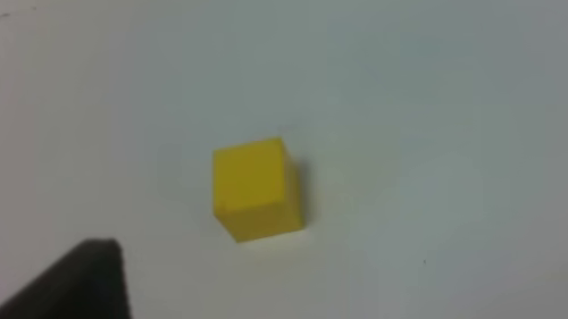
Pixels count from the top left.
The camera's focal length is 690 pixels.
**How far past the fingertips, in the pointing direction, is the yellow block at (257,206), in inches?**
8.7in

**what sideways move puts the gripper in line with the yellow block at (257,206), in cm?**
Left by 3.5cm

